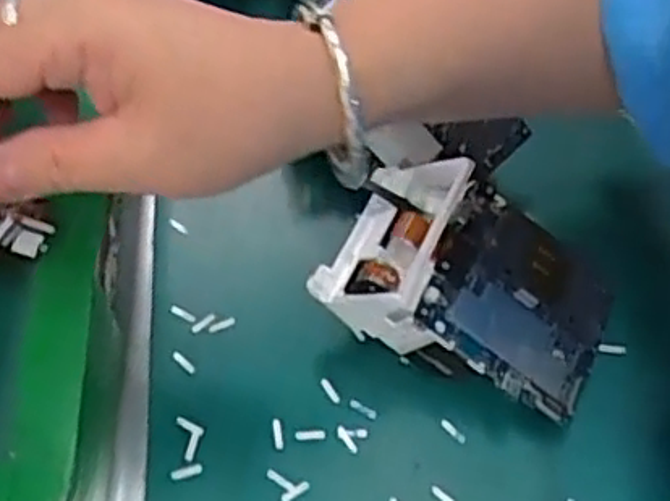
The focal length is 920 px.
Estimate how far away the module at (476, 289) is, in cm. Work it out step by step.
Edges: (356, 220), (601, 336)
Actual size ~ 11.3 cm
Size in the image = sqrt((601 - 356)**2 + (336 - 220)**2) = 271 px
Distance = focal length * actual size / size in the image = 920 * 11.3 / 271 = 38.4 cm
